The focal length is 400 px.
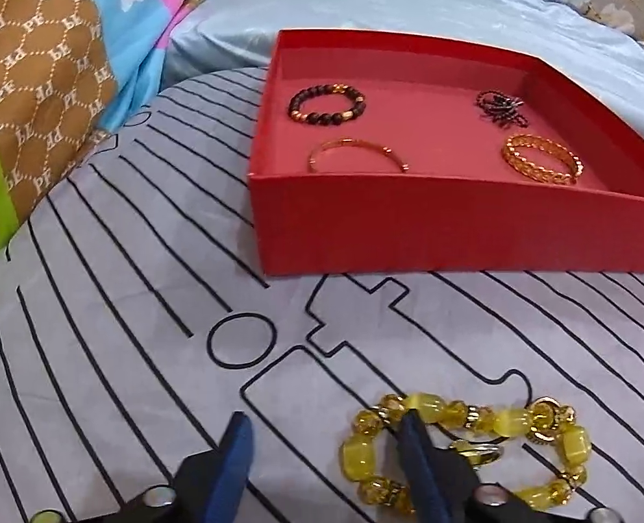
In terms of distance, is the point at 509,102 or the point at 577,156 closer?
the point at 577,156

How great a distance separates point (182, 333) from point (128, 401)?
3.4 centimetres

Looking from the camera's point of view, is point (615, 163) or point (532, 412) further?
point (615, 163)

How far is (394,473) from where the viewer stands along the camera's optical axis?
0.108 meters

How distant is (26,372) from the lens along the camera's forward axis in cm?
12.7

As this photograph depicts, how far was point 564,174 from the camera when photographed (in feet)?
0.727

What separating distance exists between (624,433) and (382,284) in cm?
11.9

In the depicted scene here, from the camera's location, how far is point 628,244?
0.155 meters

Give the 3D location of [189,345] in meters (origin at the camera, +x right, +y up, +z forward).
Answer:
(-0.050, -0.030, 0.140)

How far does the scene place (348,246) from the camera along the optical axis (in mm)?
154

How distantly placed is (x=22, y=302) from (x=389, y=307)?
17.0 cm

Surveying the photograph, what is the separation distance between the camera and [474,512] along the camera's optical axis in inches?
2.54

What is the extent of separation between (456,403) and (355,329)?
4.6 centimetres

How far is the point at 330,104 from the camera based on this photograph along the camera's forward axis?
28.6cm

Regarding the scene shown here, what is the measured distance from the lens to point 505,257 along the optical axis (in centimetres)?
16.1

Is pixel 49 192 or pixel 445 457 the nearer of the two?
pixel 445 457

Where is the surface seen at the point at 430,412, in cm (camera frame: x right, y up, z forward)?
(3.6, -4.9, 12.1)
